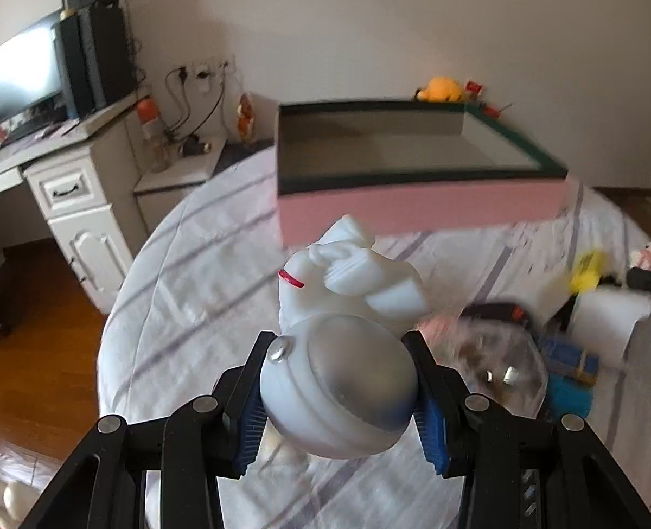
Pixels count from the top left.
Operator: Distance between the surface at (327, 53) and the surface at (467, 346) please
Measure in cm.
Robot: About 130.2 centimetres.
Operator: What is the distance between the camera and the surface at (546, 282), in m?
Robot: About 0.187 metres.
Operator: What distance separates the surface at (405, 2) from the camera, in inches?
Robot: About 39.3 inches.
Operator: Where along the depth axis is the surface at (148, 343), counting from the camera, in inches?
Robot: About 7.7 inches.
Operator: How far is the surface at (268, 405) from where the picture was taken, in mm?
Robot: About 86 millimetres.
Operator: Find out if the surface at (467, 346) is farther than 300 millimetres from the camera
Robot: No.
